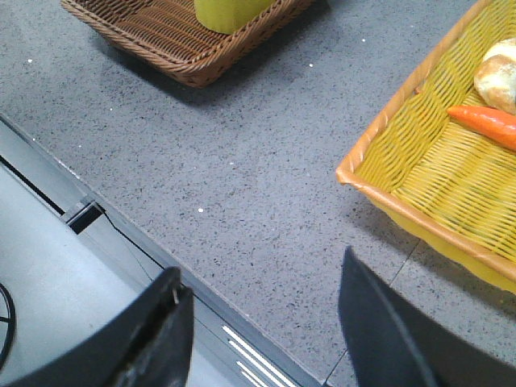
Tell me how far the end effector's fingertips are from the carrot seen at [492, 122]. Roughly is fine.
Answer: 364 millimeters
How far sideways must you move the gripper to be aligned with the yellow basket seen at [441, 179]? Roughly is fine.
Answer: 169 millimeters right
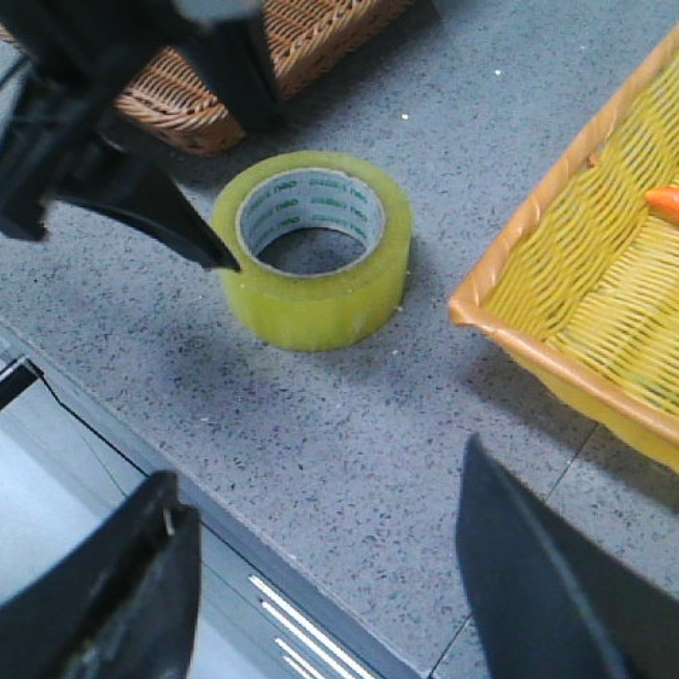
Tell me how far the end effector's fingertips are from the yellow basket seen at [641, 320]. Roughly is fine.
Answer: 311 millimeters
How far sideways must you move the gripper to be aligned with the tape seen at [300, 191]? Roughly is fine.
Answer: 11 millimeters left
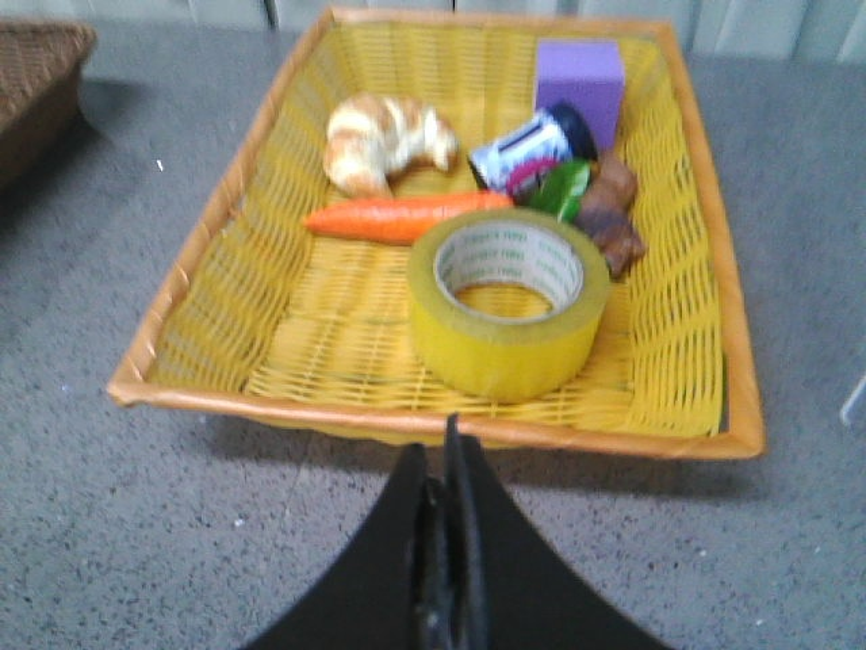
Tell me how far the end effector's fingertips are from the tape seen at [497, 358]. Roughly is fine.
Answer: 220 millimeters
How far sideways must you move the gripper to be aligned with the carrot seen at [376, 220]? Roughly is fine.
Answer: 39 millimeters left
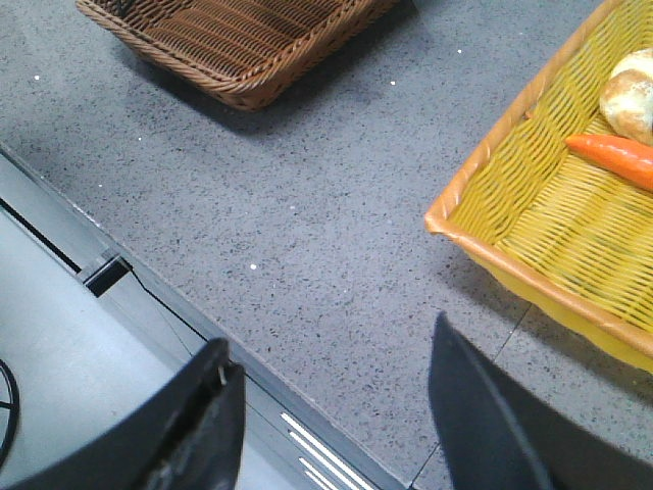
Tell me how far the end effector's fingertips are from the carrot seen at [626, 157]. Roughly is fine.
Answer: 362 millimeters
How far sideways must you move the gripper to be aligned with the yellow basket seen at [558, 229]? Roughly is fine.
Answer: 168 millimeters right
